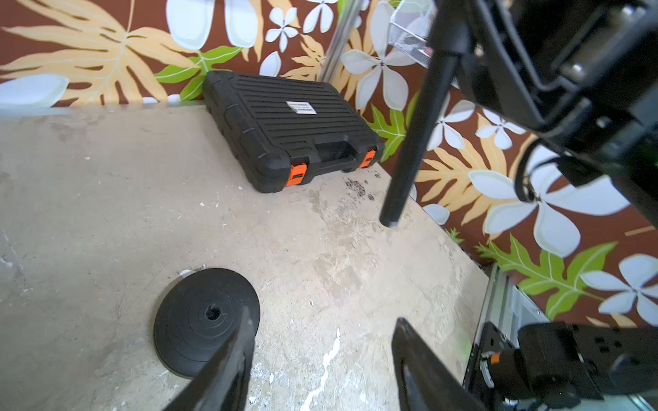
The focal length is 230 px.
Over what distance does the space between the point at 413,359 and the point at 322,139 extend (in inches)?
17.70

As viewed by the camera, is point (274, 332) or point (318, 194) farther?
point (318, 194)

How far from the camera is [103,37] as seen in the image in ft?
1.202

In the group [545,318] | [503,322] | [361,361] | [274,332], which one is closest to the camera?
[274,332]

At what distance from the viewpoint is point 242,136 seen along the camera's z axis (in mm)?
407

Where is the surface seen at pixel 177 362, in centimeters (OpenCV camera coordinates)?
(-15.6, 15.7, 24.1)

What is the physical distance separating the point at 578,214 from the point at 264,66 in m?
0.794

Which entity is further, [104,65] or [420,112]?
[104,65]

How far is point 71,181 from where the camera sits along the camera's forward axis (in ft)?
1.011

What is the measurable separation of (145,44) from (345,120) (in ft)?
1.370

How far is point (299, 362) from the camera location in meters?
0.298

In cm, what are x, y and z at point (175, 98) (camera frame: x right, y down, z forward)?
(-33.4, -21.4, 50.8)

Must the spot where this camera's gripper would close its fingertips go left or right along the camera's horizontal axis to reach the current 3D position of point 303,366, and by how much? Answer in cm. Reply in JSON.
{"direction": "left", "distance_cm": 3.0}

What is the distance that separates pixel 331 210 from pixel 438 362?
41.8 centimetres

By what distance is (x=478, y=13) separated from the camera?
0.101 meters

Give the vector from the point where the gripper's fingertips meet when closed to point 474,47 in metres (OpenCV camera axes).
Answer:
(0.072, -0.121, 0.017)

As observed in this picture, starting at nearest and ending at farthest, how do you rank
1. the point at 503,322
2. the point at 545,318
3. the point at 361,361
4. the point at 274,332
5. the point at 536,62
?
1. the point at 536,62
2. the point at 274,332
3. the point at 361,361
4. the point at 503,322
5. the point at 545,318

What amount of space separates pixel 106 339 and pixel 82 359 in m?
0.020

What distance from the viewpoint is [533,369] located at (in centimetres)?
31.7

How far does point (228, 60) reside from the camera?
0.530 m

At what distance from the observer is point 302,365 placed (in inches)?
11.71

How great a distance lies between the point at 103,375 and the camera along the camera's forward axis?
220 millimetres

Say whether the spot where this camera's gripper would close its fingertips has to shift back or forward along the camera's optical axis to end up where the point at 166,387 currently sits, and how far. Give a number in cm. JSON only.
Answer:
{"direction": "forward", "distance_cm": 14.0}

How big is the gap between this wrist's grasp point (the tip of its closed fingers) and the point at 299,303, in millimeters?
267

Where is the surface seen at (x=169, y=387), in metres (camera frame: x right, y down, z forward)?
(-0.162, 0.179, 0.237)

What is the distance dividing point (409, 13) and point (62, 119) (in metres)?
0.658

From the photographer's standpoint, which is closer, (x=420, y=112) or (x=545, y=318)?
(x=420, y=112)
